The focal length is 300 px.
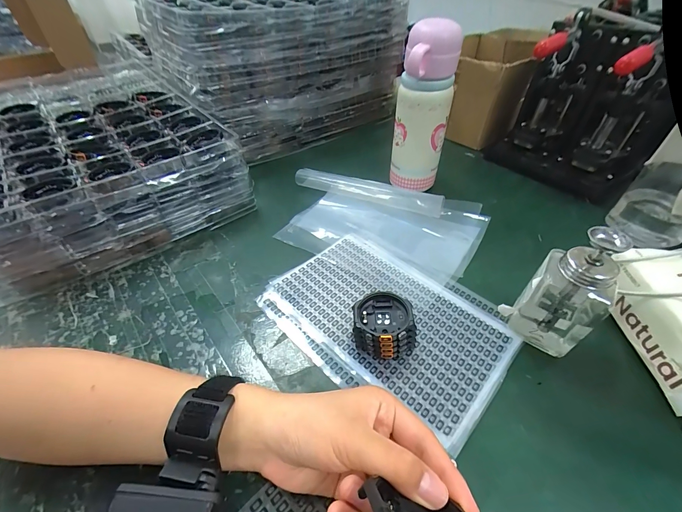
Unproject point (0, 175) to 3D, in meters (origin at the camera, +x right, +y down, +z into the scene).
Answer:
(-0.384, -0.091, 0.343)

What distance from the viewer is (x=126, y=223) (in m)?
0.353

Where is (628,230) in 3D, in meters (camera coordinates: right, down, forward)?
(0.397, -0.035, 0.421)

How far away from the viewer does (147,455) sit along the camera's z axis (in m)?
0.197

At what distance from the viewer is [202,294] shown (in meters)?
0.339

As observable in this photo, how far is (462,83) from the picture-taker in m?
0.568

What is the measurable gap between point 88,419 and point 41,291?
23.1 centimetres

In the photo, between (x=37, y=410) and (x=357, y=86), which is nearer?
(x=37, y=410)

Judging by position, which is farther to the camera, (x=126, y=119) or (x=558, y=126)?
(x=558, y=126)

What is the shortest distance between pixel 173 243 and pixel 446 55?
1.351 ft

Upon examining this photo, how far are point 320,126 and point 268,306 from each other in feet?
1.456

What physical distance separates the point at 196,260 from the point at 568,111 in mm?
637

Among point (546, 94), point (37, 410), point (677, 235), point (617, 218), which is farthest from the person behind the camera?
point (546, 94)

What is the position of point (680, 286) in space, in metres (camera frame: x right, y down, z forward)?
(0.306, 0.027, 0.275)

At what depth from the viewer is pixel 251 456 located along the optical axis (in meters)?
0.193

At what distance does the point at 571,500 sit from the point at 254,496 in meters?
0.221

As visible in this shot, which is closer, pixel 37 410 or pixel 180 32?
pixel 37 410

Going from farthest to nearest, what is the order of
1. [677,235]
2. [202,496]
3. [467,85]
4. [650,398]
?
[467,85] → [677,235] → [650,398] → [202,496]

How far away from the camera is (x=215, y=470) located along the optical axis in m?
0.187

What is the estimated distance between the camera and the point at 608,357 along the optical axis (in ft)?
0.949

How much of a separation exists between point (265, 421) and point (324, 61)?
0.607 m

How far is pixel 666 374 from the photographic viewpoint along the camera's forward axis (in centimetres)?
25.7

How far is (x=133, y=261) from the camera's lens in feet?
1.223
